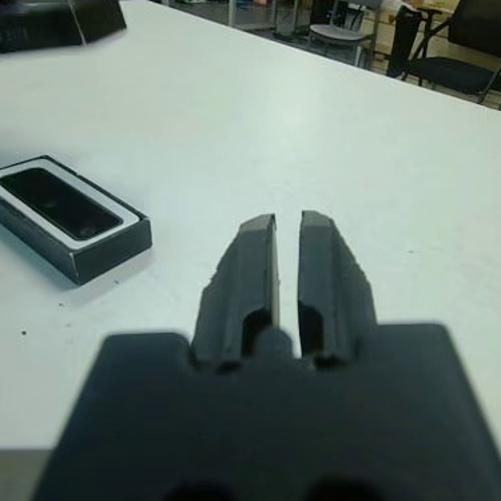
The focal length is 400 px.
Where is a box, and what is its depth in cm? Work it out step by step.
Pixel: (66, 217)
Edges: (33, 248), (87, 180)
Span in the image = √((87 - 33)² + (248 - 180)²) = 87 px
Actual span ≈ 5.2 cm
Distance = focal length × actual span / span in the image = 400 × 5.2 / 87 = 23.9 cm
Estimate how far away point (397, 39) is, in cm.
216.9
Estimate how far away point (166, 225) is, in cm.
26.1
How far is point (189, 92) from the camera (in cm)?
46.5
